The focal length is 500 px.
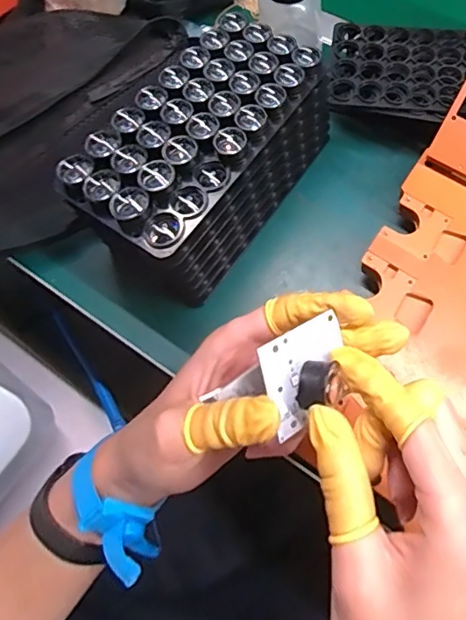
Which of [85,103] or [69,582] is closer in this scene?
[69,582]

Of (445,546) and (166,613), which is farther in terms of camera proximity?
(166,613)

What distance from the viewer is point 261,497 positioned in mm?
611

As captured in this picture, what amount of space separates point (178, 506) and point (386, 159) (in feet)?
1.329

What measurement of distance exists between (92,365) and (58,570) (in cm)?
26.5

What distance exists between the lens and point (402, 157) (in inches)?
16.89

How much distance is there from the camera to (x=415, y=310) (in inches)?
14.23

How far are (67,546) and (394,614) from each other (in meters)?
0.211

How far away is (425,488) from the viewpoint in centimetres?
21.2

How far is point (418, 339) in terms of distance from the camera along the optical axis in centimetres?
35.6

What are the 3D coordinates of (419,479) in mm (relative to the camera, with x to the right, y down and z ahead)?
(75, 62, 215)

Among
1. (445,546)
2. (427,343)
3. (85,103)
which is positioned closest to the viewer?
(445,546)

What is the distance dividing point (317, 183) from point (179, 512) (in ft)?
1.184

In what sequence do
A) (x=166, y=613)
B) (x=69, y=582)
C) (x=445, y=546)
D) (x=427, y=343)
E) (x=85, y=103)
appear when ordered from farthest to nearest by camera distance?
(x=166, y=613)
(x=85, y=103)
(x=69, y=582)
(x=427, y=343)
(x=445, y=546)

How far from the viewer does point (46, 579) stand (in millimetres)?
386

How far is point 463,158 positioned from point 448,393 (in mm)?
175

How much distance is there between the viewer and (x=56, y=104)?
1.544 ft

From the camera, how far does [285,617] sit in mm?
561

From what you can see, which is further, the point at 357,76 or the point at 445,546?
the point at 357,76

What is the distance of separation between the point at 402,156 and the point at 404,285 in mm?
139

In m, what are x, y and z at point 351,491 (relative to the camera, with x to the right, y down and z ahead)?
(0.051, 0.067, 0.226)

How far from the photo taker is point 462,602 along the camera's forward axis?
0.204m

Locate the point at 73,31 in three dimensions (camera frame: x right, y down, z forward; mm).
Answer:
(-160, -279, 485)
